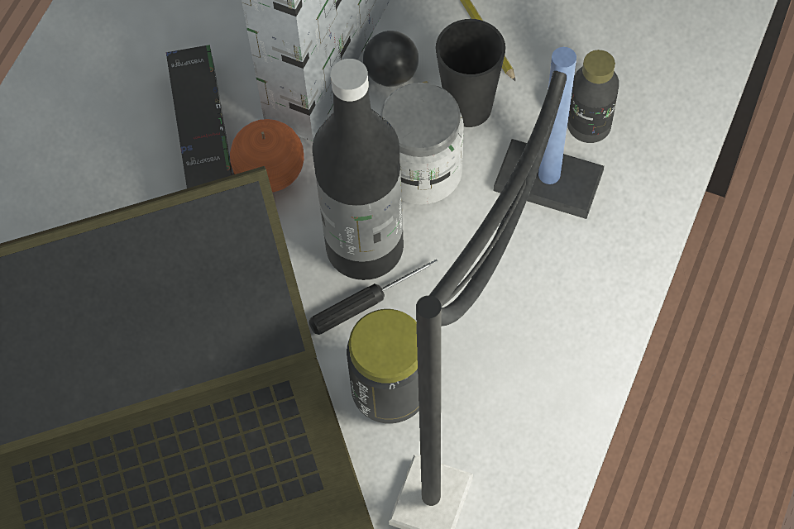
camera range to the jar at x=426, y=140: 147cm.
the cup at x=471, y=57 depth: 158cm.
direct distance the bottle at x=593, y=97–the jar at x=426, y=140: 17cm.
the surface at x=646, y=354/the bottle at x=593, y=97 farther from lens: The surface at x=646, y=354.
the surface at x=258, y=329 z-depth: 145cm.
